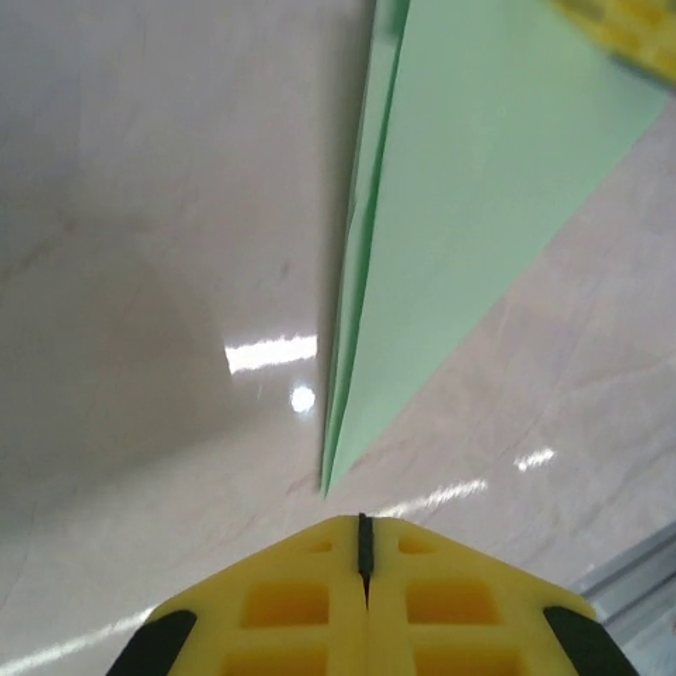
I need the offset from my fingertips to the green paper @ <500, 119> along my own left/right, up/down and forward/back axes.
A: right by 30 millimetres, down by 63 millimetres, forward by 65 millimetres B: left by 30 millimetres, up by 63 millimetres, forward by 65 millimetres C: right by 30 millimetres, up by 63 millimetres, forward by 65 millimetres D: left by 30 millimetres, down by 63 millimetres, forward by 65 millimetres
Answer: C
